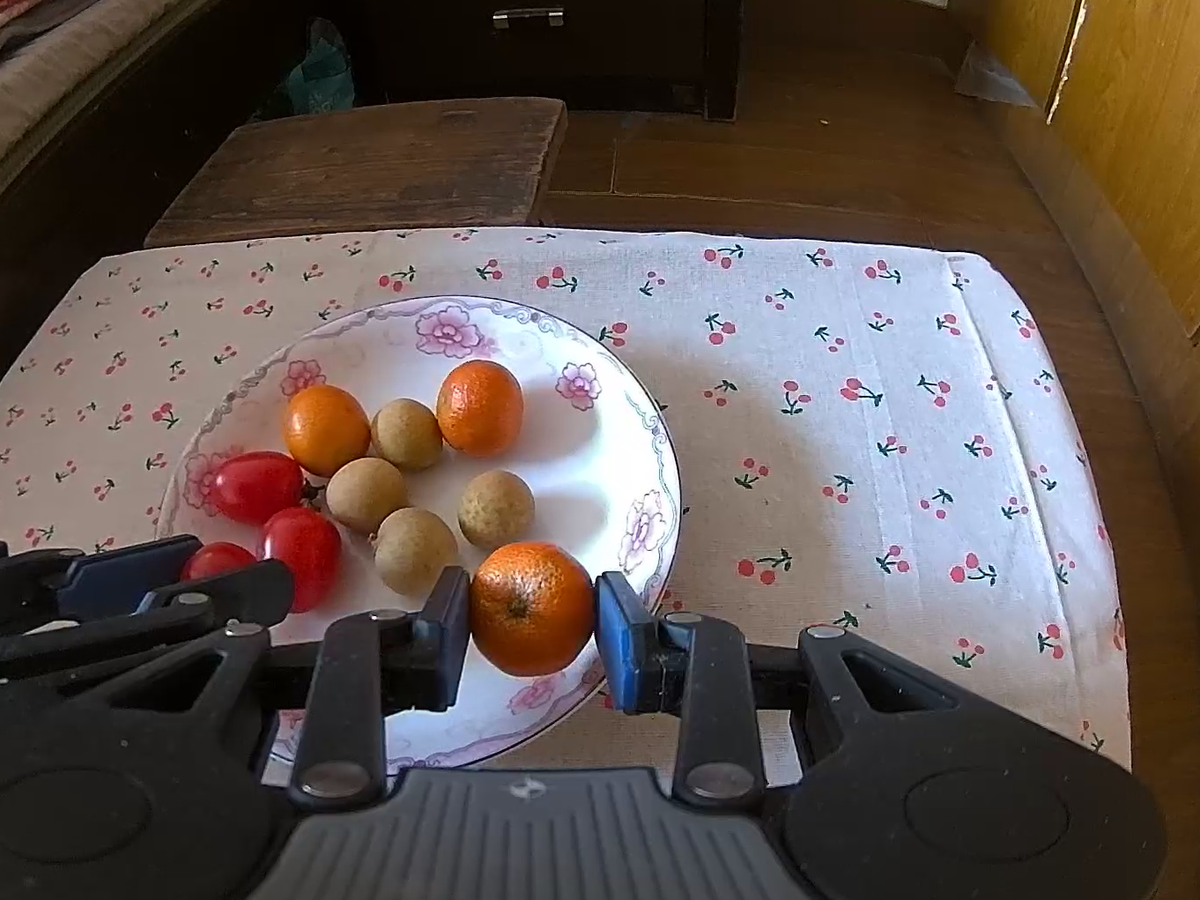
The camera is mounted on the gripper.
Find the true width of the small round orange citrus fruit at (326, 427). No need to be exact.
0.03 meters.
